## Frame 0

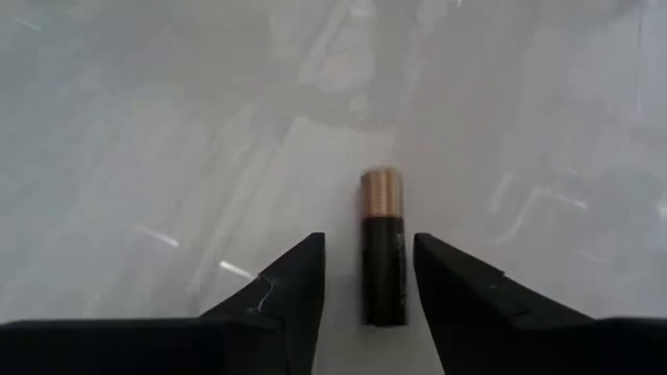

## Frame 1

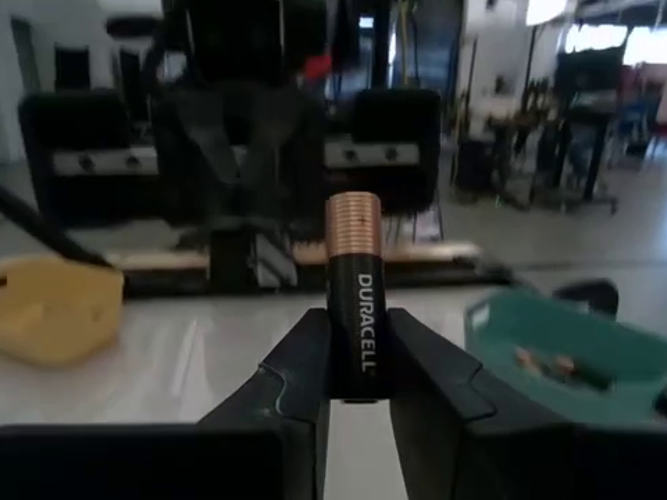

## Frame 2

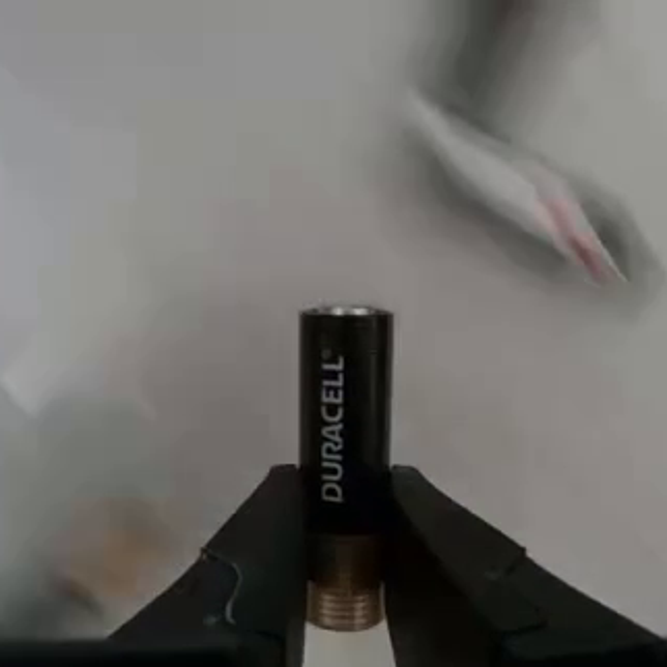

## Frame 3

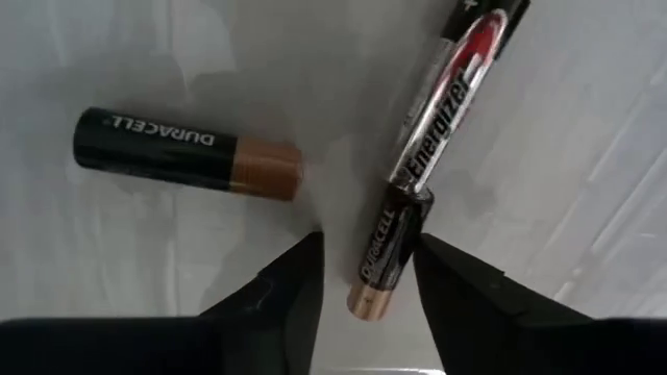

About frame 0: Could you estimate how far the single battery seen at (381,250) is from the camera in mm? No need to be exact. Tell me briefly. 107 mm, roughly.
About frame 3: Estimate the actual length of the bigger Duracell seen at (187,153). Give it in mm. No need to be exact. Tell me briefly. Best guess, 50 mm.
